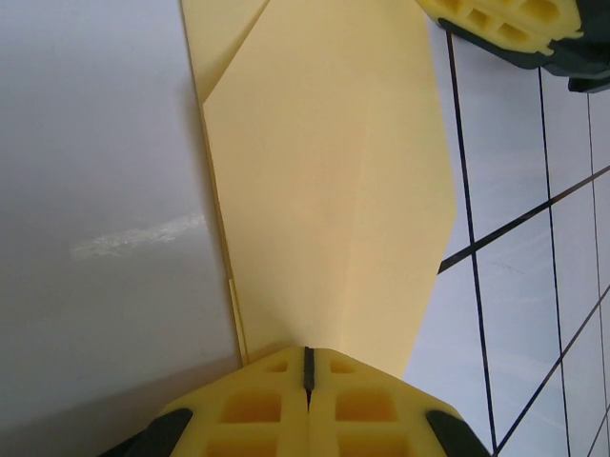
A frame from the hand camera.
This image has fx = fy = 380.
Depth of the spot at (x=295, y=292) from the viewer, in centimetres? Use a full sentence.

The spot at (x=295, y=292) lies at roughly 9.7cm from the camera.

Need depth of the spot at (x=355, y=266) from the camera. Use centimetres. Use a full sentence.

The distance between the lens and the spot at (x=355, y=266) is 11.1cm.

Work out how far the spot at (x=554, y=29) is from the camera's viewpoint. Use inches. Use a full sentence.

Along the camera's viewing axis, the spot at (x=554, y=29) is 4.2in out.

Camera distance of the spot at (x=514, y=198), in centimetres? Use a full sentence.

Looking through the camera, the spot at (x=514, y=198) is about 18.7cm away.

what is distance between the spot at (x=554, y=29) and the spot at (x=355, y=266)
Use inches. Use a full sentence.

The spot at (x=554, y=29) and the spot at (x=355, y=266) are 3.5in apart.

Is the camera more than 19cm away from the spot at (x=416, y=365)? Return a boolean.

false

